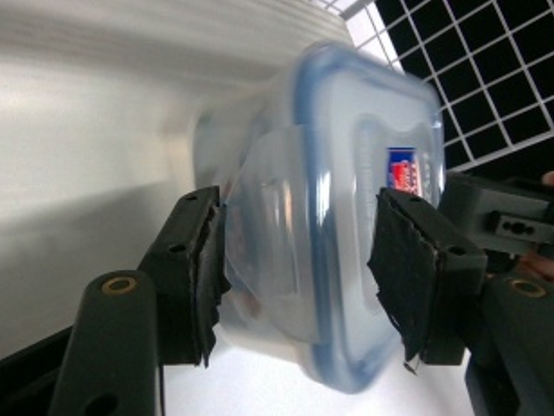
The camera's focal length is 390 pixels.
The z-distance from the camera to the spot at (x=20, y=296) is 0.09 metres.
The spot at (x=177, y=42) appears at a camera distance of 0.16 metres.
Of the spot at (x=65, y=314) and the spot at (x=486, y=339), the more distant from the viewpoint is the spot at (x=65, y=314).
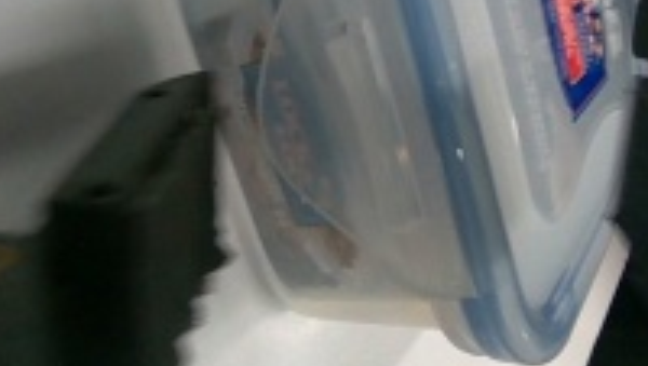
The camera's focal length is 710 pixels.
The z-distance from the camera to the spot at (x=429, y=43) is 0.08 metres.
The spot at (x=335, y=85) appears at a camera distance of 0.09 metres.
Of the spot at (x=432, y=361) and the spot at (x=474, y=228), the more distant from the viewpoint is the spot at (x=432, y=361).
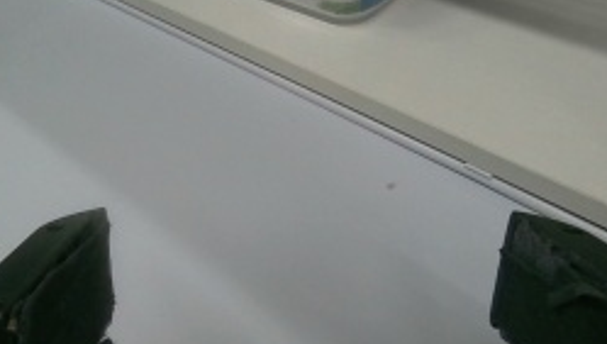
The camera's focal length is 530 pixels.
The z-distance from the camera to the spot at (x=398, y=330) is 0.15 metres.
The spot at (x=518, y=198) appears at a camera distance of 0.19 metres.
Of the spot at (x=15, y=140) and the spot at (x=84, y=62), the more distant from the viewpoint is the spot at (x=84, y=62).
